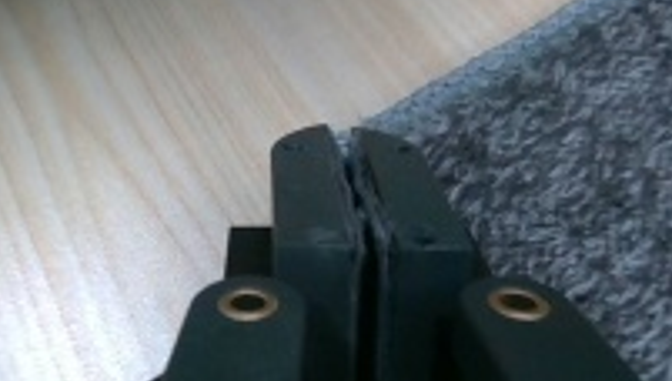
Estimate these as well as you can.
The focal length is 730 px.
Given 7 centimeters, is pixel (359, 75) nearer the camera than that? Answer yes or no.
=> No.
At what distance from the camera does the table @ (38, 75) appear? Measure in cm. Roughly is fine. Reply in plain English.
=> Relative to the camera, the table @ (38, 75) sits at a depth of 14 centimeters.
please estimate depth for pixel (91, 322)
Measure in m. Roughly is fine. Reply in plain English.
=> The range from the camera to pixel (91, 322) is 0.12 meters.
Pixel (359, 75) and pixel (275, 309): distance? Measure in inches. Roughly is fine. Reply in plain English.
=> The vector from pixel (359, 75) to pixel (275, 309) has a length of 3 inches.
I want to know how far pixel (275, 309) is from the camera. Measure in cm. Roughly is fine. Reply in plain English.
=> Pixel (275, 309) sits 7 centimeters from the camera.
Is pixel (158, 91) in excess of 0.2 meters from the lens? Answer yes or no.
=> No.
